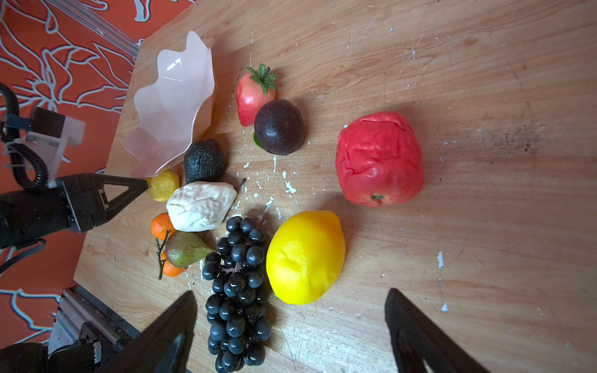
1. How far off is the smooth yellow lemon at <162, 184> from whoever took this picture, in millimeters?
That's 365 millimeters.
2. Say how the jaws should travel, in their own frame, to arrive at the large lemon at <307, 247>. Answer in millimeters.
Move 12 millimeters right, 37 millimeters down and 72 millimeters forward.
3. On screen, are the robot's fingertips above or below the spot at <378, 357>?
The robot's fingertips appear above the spot at <378, 357> in the photo.
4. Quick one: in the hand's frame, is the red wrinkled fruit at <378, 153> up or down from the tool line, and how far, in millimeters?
Shift 37 millimeters up.
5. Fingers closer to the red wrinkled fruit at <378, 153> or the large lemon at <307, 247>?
The closer one is the large lemon.
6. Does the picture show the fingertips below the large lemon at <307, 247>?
Yes.
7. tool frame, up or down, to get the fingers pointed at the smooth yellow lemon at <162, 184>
Shift down.
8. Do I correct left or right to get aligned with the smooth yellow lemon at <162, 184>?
Confirmed: left.
